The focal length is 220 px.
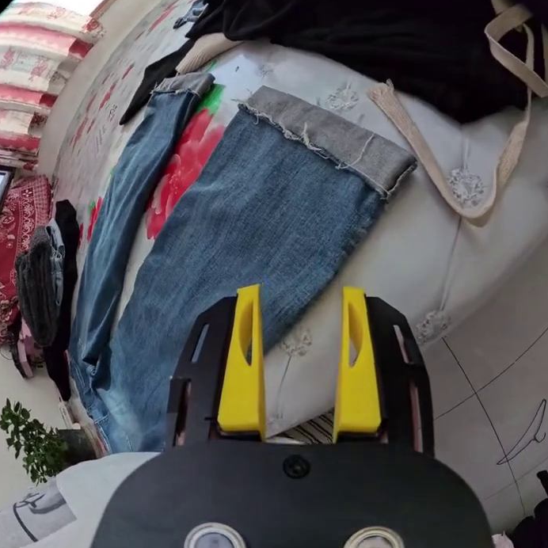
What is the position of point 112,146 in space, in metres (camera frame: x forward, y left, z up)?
(0.633, 0.606, 0.483)

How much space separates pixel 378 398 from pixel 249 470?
4.5 cm

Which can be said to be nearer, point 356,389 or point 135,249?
point 356,389

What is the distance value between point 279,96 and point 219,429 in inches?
13.26

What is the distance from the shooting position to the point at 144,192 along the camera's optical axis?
403mm

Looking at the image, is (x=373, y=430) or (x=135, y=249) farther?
(x=135, y=249)

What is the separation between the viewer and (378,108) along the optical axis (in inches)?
7.98

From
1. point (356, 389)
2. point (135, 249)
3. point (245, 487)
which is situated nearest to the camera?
point (245, 487)

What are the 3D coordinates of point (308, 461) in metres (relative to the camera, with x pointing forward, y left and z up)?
(0.041, -0.008, -0.045)

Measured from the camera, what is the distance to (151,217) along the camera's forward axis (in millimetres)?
406

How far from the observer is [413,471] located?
0.111 feet

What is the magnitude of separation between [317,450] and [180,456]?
0.036 m

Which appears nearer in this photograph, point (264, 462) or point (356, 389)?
point (264, 462)

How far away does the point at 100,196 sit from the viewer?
636mm

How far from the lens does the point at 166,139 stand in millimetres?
383

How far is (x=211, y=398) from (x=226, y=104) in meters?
0.439

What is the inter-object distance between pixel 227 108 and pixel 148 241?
0.939 ft

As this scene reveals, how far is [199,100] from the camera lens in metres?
0.368

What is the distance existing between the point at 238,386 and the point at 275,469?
0.033 meters

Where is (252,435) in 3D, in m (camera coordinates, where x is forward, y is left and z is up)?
(0.057, 0.007, -0.049)

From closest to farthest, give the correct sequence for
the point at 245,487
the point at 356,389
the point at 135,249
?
the point at 245,487 < the point at 356,389 < the point at 135,249

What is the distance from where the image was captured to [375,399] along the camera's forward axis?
0.060 metres

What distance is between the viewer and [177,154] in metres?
0.379
